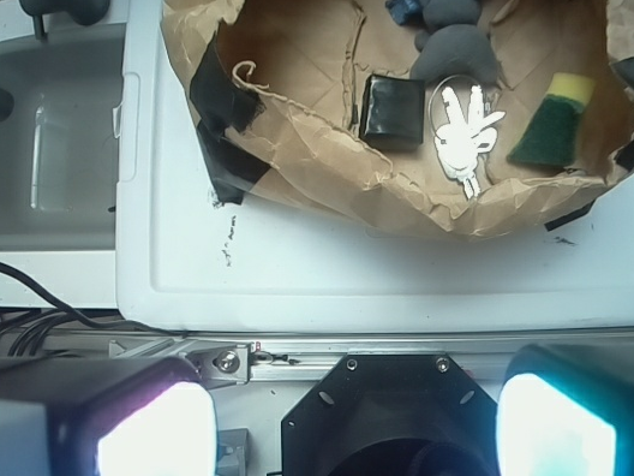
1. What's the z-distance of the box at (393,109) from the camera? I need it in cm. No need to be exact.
27 centimetres
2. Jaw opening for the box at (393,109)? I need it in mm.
42 millimetres
